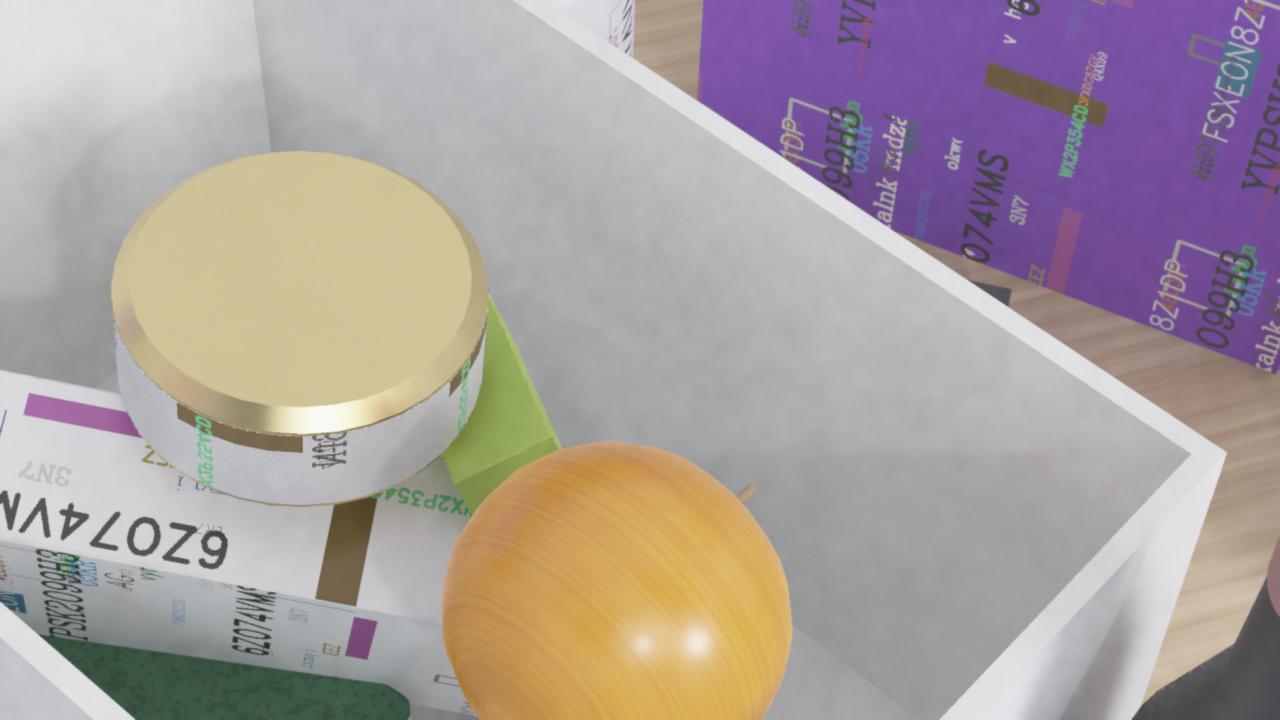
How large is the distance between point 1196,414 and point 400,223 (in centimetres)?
27.0

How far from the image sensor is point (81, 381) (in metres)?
0.767

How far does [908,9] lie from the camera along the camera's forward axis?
0.749 meters

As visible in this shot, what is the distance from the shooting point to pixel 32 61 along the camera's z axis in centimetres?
67.0

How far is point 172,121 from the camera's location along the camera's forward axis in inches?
28.76

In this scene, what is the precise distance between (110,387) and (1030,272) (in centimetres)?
27.1

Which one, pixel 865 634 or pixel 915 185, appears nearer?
pixel 865 634

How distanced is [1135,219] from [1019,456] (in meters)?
0.182

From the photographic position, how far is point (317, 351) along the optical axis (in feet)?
1.969

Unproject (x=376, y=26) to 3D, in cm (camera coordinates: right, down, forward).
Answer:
(-6.7, -8.5, 69.0)

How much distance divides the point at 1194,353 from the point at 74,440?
1.109ft

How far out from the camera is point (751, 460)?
0.693m

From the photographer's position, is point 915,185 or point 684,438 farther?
point 915,185

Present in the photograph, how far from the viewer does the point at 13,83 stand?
2.197ft

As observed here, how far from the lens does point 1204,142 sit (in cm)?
73.5

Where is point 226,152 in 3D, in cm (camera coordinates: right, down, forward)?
(-11.6, -5.8, 75.9)

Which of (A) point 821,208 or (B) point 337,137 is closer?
(A) point 821,208
